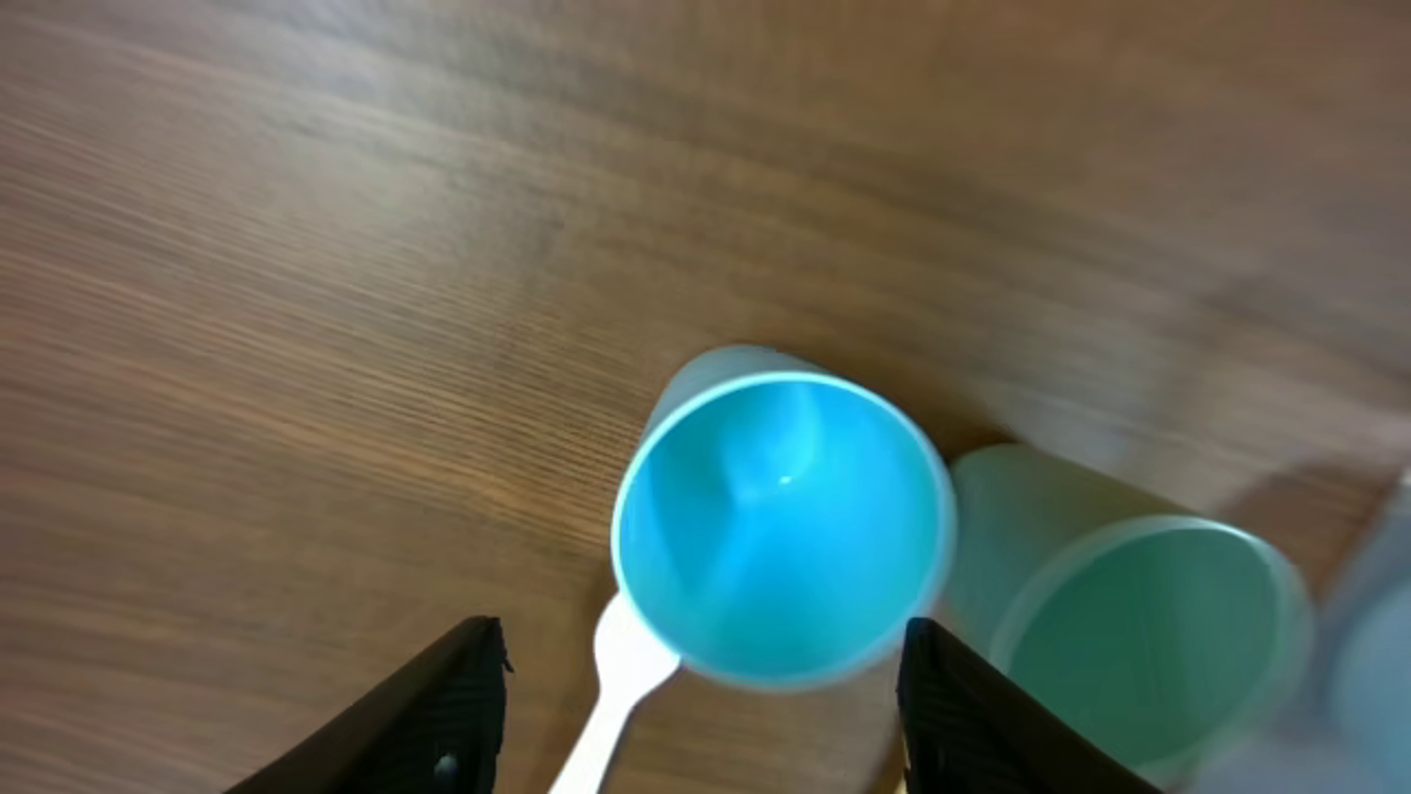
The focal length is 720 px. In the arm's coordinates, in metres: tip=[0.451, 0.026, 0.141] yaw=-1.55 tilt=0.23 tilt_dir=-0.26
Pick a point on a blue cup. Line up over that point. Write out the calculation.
Blue cup: pixel (785, 510)
Spot straight below the gripper: (675, 395)
Gap right in the image ~ 0.036 m
Gap up in the image ~ -0.037 m
Image right, in the arm's axes = (cos(yaw), sin(yaw)) = (cos(-1.55), sin(-1.55)) = (0.021, -1.000)
Image up, in the arm's axes = (-sin(yaw), cos(yaw)) = (1.000, 0.021)
Move = gap right * image right + gap up * image up = 0.036 * (0.021, -1.000) + (-0.037) * (1.000, 0.021) = (-0.036, -0.037) m
Goal = tip + move = (0.451, 0.026) + (-0.036, -0.037) = (0.415, -0.011) m
Length of the move = sqrt((-0.036)**2 + (-0.037)**2) = 0.052 m
Lined up before the move (within 0.02 m)? 0.052 >= 0.02, so no
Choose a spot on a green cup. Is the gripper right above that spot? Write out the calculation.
Green cup: pixel (1129, 605)
Spot straight below the gripper: (675, 395)
Gap right in the image ~ 0.141 m
Gap up in the image ~ -0.058 m
Image right, in the arm's axes = (cos(yaw), sin(yaw)) = (cos(-1.55), sin(-1.55)) = (0.021, -1.000)
Image up, in the arm's axes = (-sin(yaw), cos(yaw)) = (1.000, 0.021)
Move = gap right * image right + gap up * image up = 0.141 * (0.021, -1.000) + (-0.058) * (1.000, 0.021) = (-0.055, -0.142) m
Goal = tip + move = (0.451, 0.026) + (-0.055, -0.142) = (0.396, -0.116) m
Length of the move = sqrt((-0.055)**2 + (-0.142)**2) = 0.152 m
Lined up (within 0.02 m)? 0.152 >= 0.02, so no
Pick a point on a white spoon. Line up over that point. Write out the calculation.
White spoon: pixel (640, 662)
Spot straight below the gripper: (675, 395)
Gap right in the image ~ -0.013 m
Gap up in the image ~ -0.097 m
Image right, in the arm's axes = (cos(yaw), sin(yaw)) = (cos(-1.55), sin(-1.55)) = (0.021, -1.000)
Image up, in the arm's axes = (-sin(yaw), cos(yaw)) = (1.000, 0.021)
Move = gap right * image right + gap up * image up = -0.013 * (0.021, -1.000) + (-0.097) * (1.000, 0.021) = (-0.097, 0.011) m
Goal = tip + move = (0.451, 0.026) + (-0.097, 0.011) = (0.354, 0.037) m
Length of the move = sqrt((-0.097)**2 + 0.011**2) = 0.098 m
Lined up before the move (within 0.02 m)? 0.098 >= 0.02, so no
